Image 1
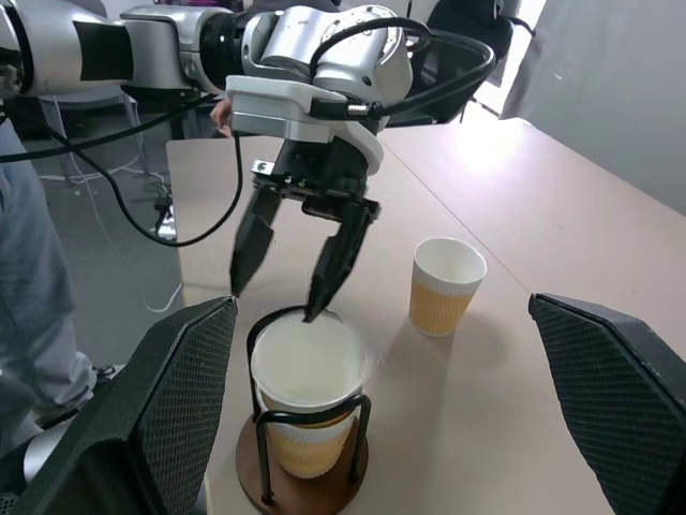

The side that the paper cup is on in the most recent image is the right.
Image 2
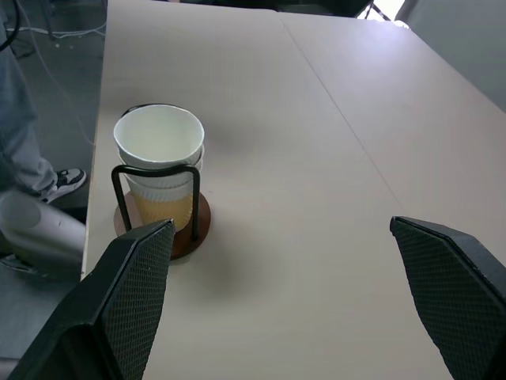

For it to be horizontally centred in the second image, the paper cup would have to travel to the right.
